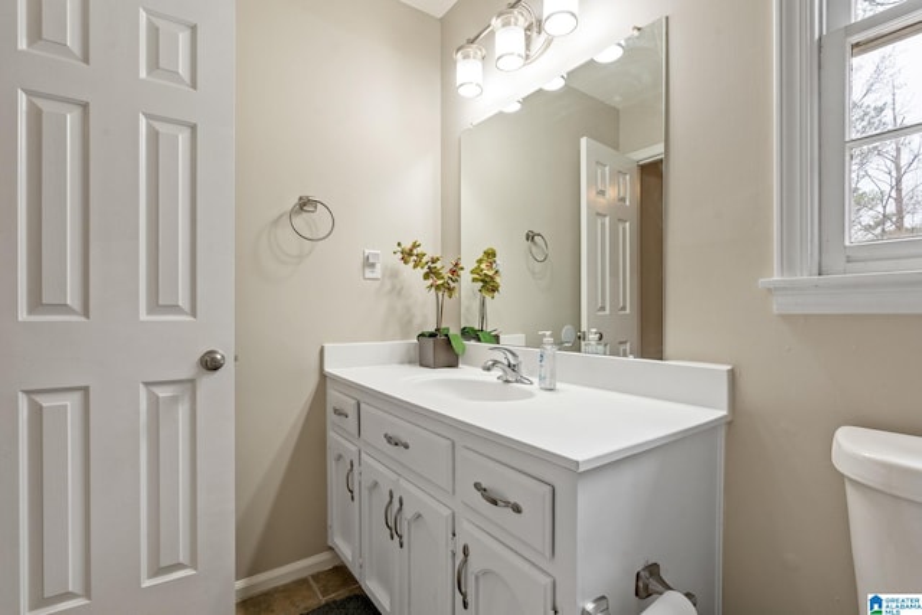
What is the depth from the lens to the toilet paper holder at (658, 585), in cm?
83.3
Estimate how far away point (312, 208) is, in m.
1.706
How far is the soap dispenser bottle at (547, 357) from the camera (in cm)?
135.3
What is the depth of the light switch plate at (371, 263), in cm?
186.7
